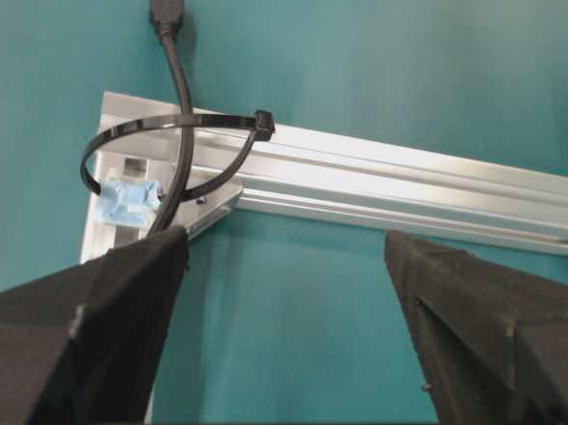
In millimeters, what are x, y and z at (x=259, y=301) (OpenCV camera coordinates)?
(-10, 37, 259)

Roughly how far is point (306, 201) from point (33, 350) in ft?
0.662

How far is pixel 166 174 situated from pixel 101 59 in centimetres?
8.5

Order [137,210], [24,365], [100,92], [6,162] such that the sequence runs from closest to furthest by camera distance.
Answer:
[24,365] → [137,210] → [6,162] → [100,92]

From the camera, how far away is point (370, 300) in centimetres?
27.7

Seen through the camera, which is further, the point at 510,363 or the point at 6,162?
the point at 6,162

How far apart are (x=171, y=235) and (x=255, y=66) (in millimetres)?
196

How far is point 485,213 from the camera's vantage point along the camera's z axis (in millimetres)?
282

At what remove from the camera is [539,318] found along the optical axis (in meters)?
0.084

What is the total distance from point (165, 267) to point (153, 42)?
203 millimetres

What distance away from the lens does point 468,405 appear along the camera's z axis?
0.374ft

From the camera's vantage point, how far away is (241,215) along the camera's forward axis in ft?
0.902

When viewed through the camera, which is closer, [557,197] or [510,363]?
[510,363]

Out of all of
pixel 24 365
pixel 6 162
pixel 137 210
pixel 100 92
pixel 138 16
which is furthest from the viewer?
pixel 138 16

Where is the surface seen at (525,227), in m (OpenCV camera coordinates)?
(0.113, 0.007, 0.293)

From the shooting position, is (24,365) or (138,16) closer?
(24,365)

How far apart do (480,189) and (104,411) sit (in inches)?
8.77

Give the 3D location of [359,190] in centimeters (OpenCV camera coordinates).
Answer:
(3.2, -0.9, 26.5)

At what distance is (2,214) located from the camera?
0.240 metres

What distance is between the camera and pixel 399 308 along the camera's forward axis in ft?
0.917

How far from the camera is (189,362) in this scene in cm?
23.8

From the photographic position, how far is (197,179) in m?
0.243

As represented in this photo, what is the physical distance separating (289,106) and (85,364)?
24.4cm
